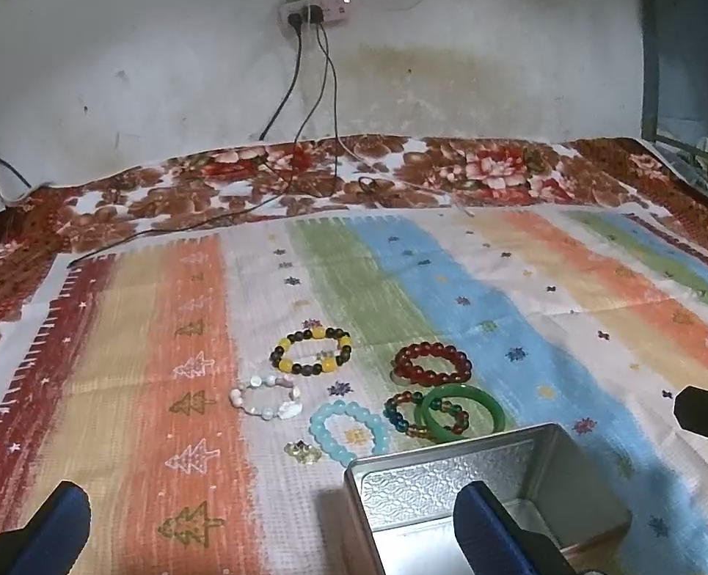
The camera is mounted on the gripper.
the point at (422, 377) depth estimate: 40.3 cm
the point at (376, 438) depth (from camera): 33.9 cm
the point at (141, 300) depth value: 55.1 cm
